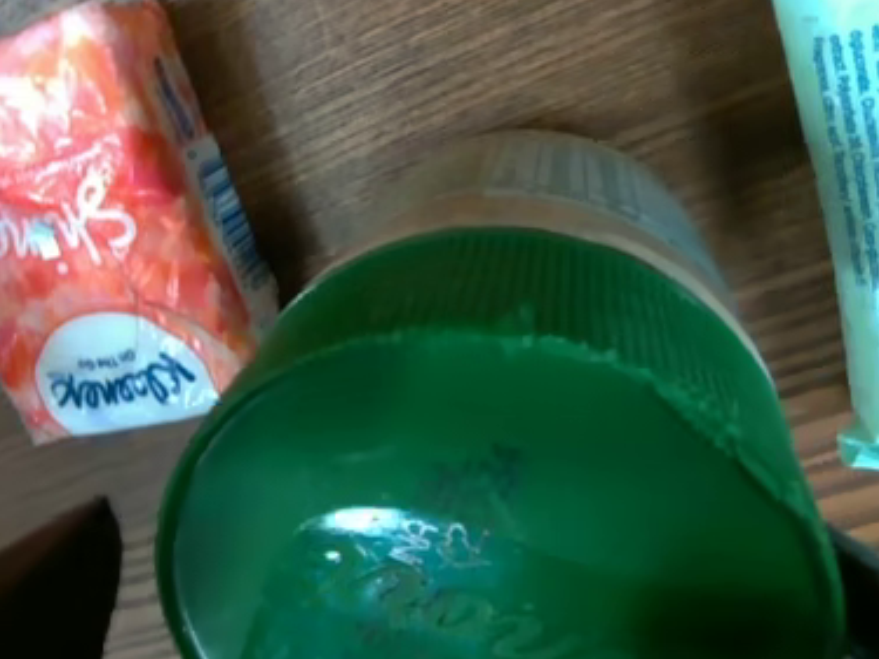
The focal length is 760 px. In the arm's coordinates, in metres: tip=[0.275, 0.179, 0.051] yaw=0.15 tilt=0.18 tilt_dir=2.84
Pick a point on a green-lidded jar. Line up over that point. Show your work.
Green-lidded jar: pixel (493, 477)
Going straight down, the gripper lands at: (439, 541)
Offset right in the picture: about 0.008 m
Offset up in the picture: about 0.025 m
Picture right, in the arm's axes = (cos(yaw), sin(yaw)) = (cos(0.15), sin(0.15)) = (0.989, 0.149)
Picture up, in the arm's axes = (-sin(yaw), cos(yaw)) = (-0.149, 0.989)
Move = offset right * picture right + offset up * picture up = 0.008 * (0.989, 0.149) + 0.025 * (-0.149, 0.989) = (0.004, 0.026) m
Target = tip + move = (0.275, 0.179) + (0.004, 0.026) = (0.279, 0.205) m
Length of the move = sqrt(0.004^2 + 0.026^2) = 0.026 m
Lined up to begin with (within 0.02 m)? 0.026 >= 0.02, so no
